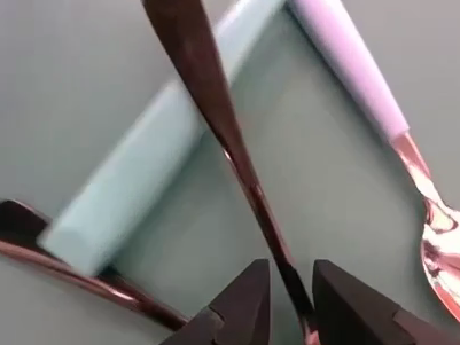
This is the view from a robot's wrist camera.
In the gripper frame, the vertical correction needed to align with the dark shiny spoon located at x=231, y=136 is 38 millimetres up.
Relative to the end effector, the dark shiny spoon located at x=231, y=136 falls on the left.
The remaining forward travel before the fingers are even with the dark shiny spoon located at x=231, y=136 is 13 millimetres.
